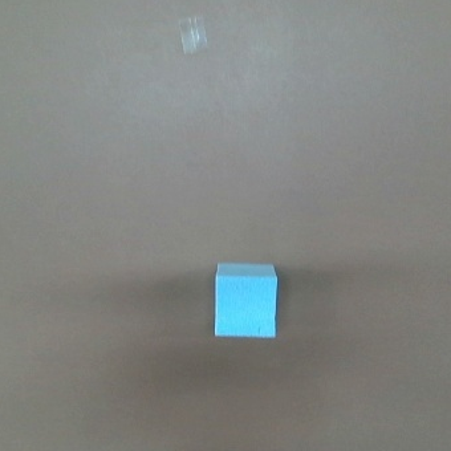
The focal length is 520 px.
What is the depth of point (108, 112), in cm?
51.2
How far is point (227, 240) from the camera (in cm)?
54.5
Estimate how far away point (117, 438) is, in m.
0.606
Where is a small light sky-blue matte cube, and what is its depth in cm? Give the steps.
Position in the image: (247, 287)
Edge pixels: (214, 299), (274, 301)
Span in the image = sqrt((274 - 214)^2 + (301 - 299)^2) = 60 px
Actual span ≈ 5.8 cm
Depth = focal length * actual span / span in the image = 520 * 5.8 / 60 = 50.3 cm
